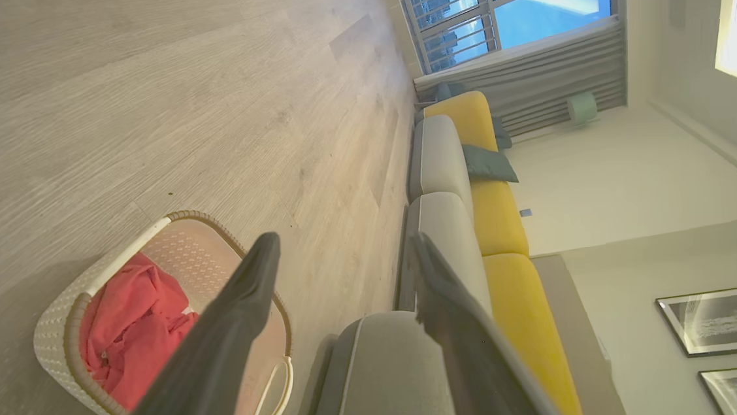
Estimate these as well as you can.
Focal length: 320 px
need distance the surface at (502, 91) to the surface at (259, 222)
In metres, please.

Looks like 3.704 metres.

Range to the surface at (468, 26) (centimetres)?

Approximately 374.6 centimetres.

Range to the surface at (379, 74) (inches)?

The surface at (379, 74) sits about 90.0 inches away.

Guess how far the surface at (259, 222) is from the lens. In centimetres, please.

The surface at (259, 222) sits about 75.1 centimetres away.

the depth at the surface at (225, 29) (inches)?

It's about 30.8 inches away.

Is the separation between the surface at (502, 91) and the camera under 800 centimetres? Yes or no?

Yes

